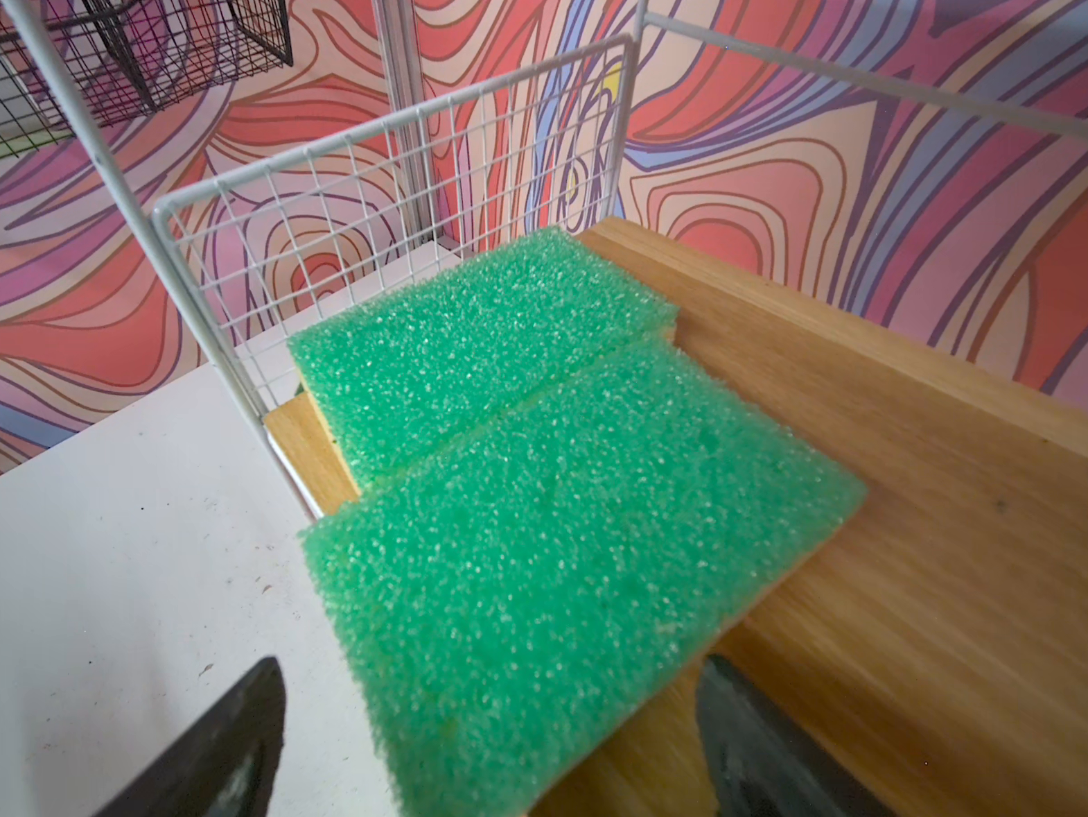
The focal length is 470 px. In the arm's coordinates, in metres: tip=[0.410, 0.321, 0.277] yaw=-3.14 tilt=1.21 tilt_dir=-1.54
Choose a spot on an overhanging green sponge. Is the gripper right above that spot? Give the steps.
Overhanging green sponge: at (565, 519)
Going straight down, the gripper lands at: (477, 681)
Offset right in the image ≈ 0.020 m
Offset up in the image ≈ 0.030 m
Image right, in the arm's axes = (cos(yaw), sin(yaw)) = (cos(-3.14), sin(-3.14)) = (-1.000, -0.002)
Image up, in the arm's axes = (-sin(yaw), cos(yaw)) = (0.002, -1.000)
Move = offset right * image right + offset up * image up = 0.020 * (-1.000, -0.002) + 0.030 * (0.002, -1.000) = (-0.020, -0.030) m
Target = tip + move = (0.410, 0.321) + (-0.020, -0.030) = (0.390, 0.291) m
Distance to move = sqrt((-0.020)^2 + (-0.030)^2) = 0.036 m
Lined up (within 0.02 m)? 0.036 >= 0.02, so no
